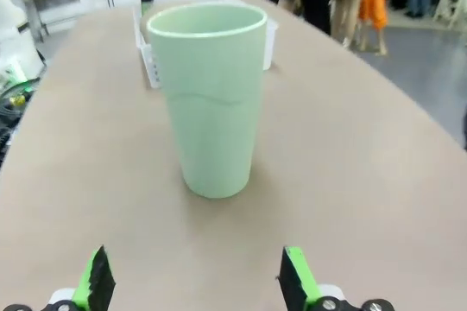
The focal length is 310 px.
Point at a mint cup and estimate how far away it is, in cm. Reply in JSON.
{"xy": [210, 98], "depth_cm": 21.1}
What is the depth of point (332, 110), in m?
0.381
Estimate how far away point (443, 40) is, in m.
2.867
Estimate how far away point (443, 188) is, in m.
0.260
